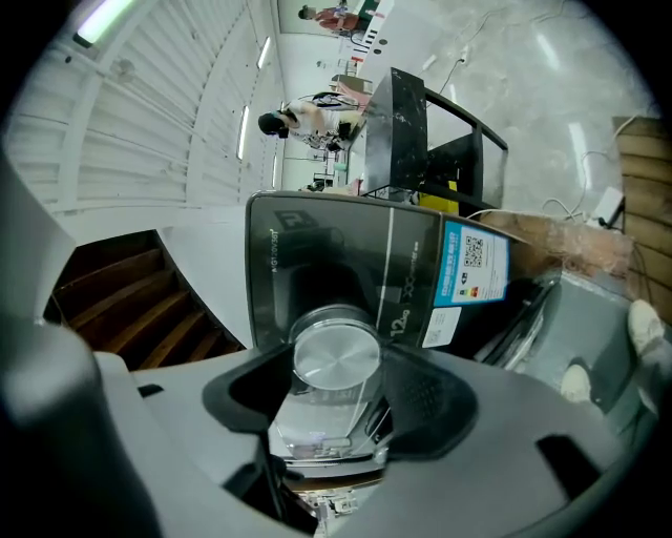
Prompt: Where along the depth axis is the surface at <295, 200>, counting from the camera? (Unit: millimetres) Use a full sentence.
Response: Looking through the camera, the surface at <295, 200> is about 92 millimeters away.

Prompt: How much distance separates the camera from the surface at <337, 122>? (Unit: millimetres) Use a full sentence.
Response: As far as I can tell, the surface at <337, 122> is 945 millimeters from the camera.

Prompt: Depth reading at the round brushed-silver dial at <338, 350>? (Unit: millimetres) Use a full sentence.
Response: The distance from the camera to the round brushed-silver dial at <338, 350> is 94 millimeters.

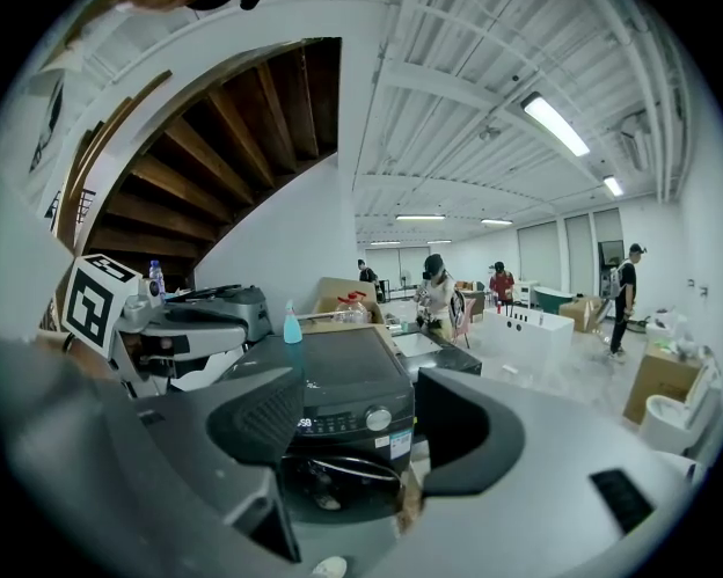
Prompt: Where along the depth axis is the dial at <379, 419>, counting from the camera? (Unit: millimetres) Use a full sentence.
Response: Looking through the camera, the dial at <379, 419> is about 371 millimeters away.

Prompt: How much distance separates the camera from the surface at <416, 173>? (Unit: millimetres) Use a full sentence.
Response: As far as I can tell, the surface at <416, 173> is 2295 millimeters from the camera.

Prompt: Depth reading at the cardboard box at <342, 291>? (Unit: millimetres) Use a full sentence.
Response: The distance from the camera to the cardboard box at <342, 291> is 1736 millimeters.

